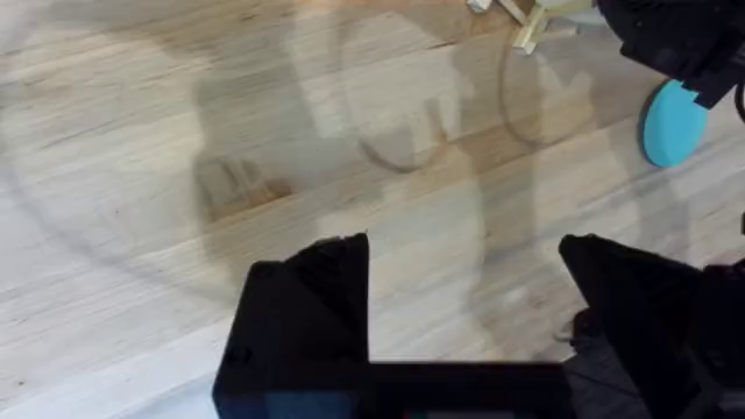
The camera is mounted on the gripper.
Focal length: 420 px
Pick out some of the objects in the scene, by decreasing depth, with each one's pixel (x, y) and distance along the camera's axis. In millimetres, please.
1. turquoise round disc: [673, 125], 542 mm
2. light wooden object: [153, 153], 329 mm

